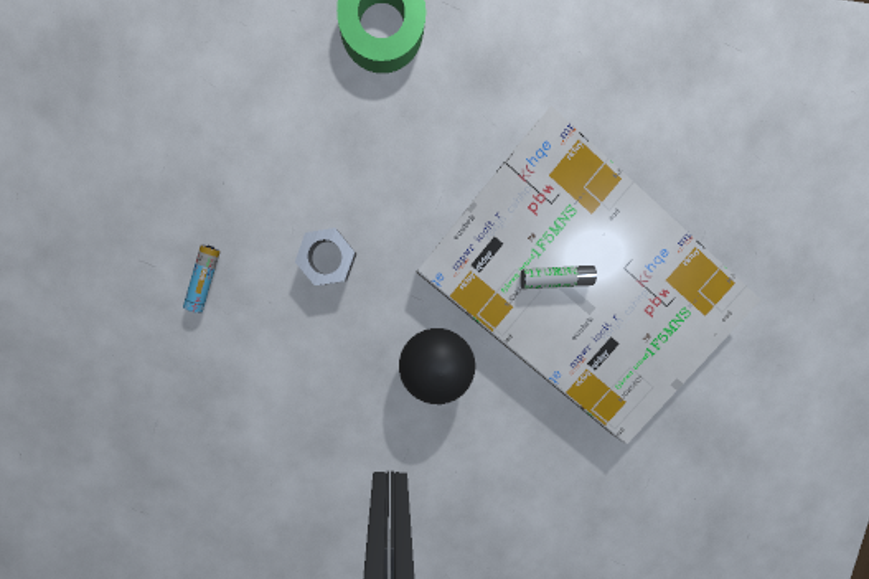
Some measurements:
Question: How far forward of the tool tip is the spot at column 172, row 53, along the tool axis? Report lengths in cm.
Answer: 24.2 cm.

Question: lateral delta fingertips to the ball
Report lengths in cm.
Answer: Right 3.2 cm.

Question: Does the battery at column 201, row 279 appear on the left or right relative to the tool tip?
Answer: Left.

